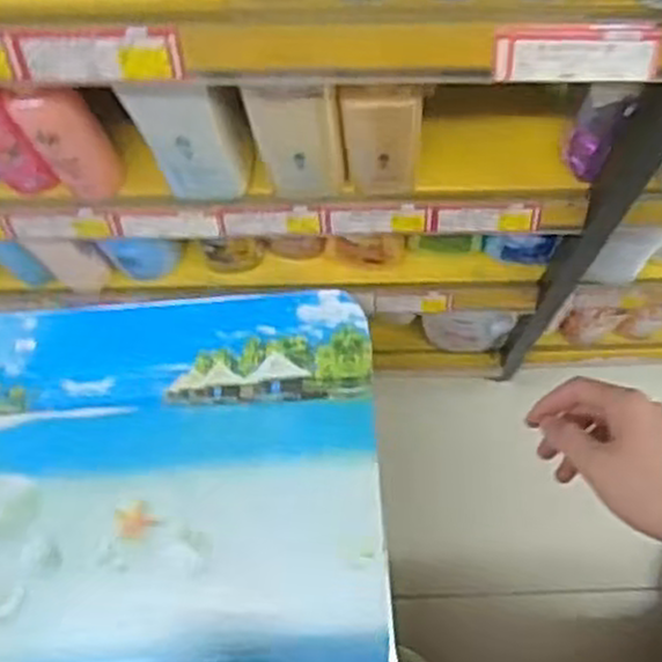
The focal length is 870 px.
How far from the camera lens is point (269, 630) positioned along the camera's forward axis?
0.944 meters

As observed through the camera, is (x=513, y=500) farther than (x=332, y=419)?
Yes

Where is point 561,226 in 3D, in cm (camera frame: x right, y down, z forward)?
(21.1, -9.6, 77.7)

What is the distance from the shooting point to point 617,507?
1.717 ft

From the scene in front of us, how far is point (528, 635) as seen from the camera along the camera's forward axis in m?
1.338

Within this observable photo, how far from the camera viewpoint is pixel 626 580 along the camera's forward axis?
1.295 meters

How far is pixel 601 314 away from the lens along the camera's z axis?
1.227m

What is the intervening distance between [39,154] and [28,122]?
6.2 cm

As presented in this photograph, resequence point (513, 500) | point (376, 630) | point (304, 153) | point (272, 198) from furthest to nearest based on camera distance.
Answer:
point (513, 500) > point (376, 630) > point (272, 198) > point (304, 153)

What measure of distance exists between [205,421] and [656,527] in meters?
0.594

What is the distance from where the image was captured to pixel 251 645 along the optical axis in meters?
0.940

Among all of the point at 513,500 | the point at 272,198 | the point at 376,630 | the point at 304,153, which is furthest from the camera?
the point at 513,500

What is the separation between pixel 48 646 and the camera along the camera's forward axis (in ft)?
3.112

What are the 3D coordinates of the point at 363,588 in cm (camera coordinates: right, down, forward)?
(3.8, 26.6, 94.6)

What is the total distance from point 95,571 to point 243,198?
1.471ft

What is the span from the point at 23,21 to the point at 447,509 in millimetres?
1069

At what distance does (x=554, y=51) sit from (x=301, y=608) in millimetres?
656

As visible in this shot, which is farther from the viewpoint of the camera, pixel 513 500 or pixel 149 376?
pixel 513 500

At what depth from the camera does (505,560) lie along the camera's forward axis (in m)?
1.371

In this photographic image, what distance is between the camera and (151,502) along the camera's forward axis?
3.243 ft

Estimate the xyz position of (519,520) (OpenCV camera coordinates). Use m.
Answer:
(0.296, 0.292, 1.375)

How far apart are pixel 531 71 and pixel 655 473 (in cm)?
25.3
